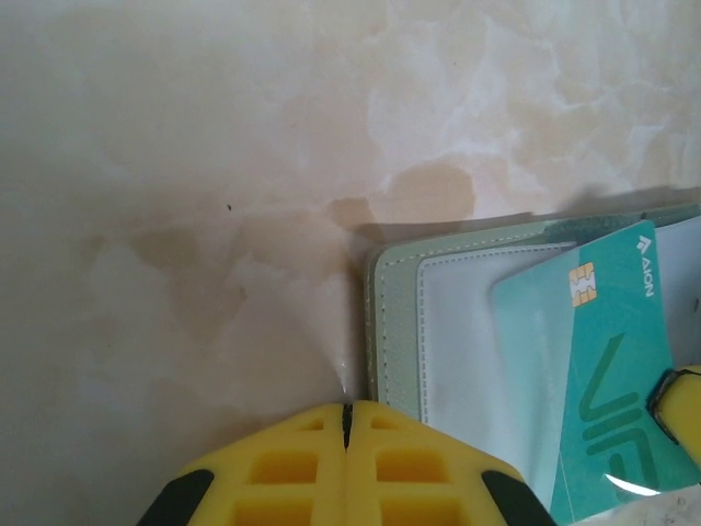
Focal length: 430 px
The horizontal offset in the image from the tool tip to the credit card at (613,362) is 77 millimeters right.
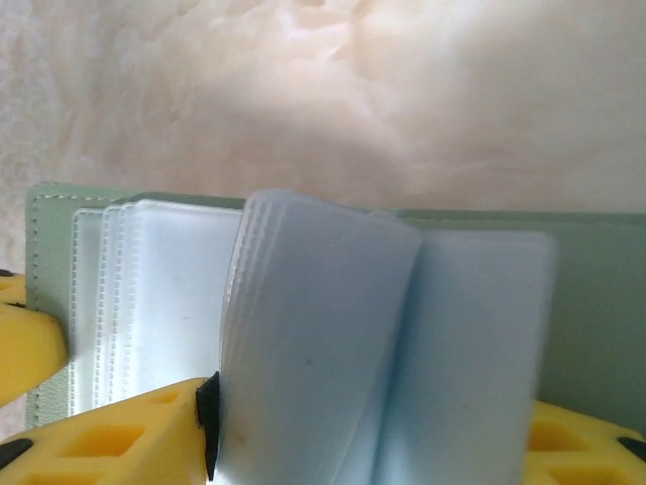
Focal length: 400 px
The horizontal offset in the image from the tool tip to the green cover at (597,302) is 52 millimeters right.
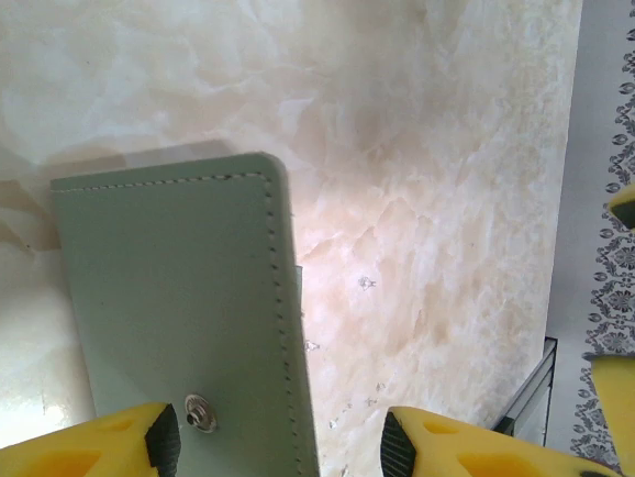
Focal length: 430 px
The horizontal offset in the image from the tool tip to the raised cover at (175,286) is 21 millimeters left.
